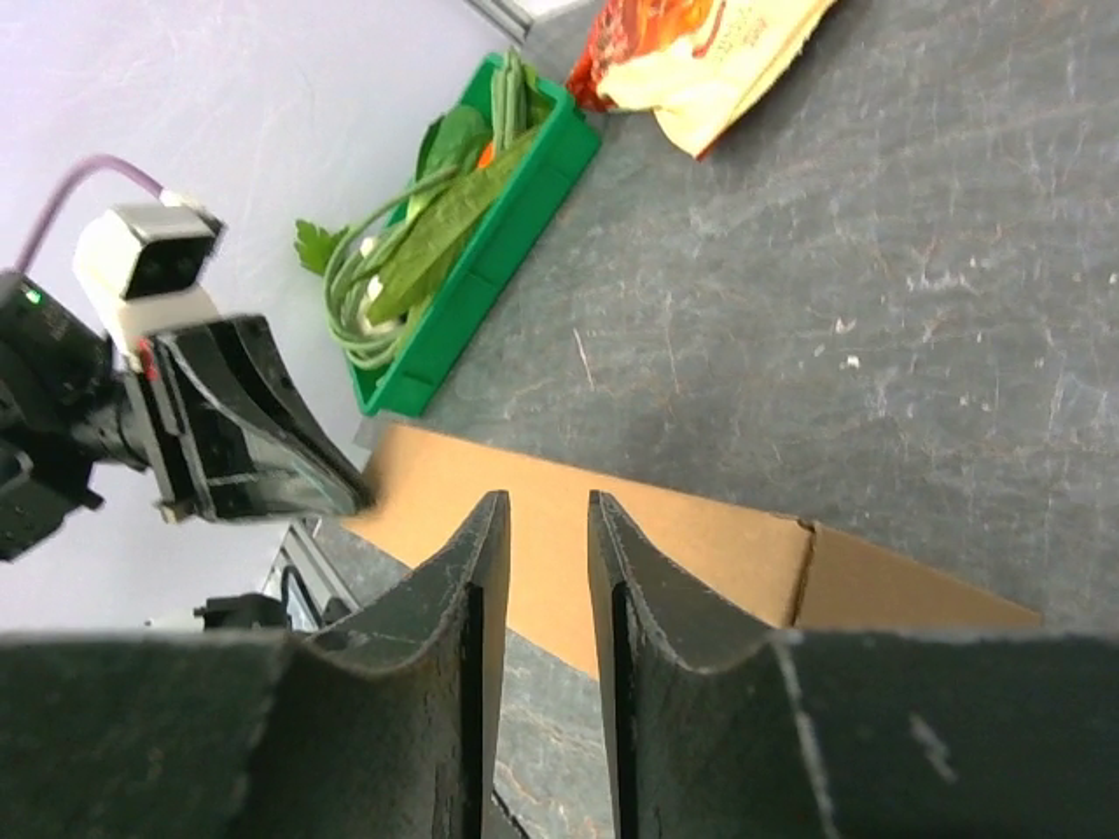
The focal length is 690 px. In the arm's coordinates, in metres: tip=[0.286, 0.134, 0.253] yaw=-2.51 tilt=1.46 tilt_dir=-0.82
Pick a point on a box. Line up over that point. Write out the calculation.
Box: pixel (700, 560)
Spot straight below the gripper: (707, 562)
Error right in the picture ≈ -0.002 m
Error up in the picture ≈ 0.001 m
Picture right, in the arm's axes = (cos(yaw), sin(yaw)) = (cos(-2.51), sin(-2.51)) = (-0.807, -0.590)
Picture up, in the arm's axes = (-sin(yaw), cos(yaw)) = (0.590, -0.807)
Move = error right * picture right + error up * picture up = -0.002 * (-0.807, -0.590) + 0.001 * (0.590, -0.807) = (0.002, 0.000) m
Target = tip + move = (0.286, 0.134) + (0.002, 0.000) = (0.288, 0.134) m
Length of the move = sqrt(0.002^2 + 0.000^2) = 0.002 m
Lined up before the move (within 0.02 m)? 0.002 < 0.02, so yes
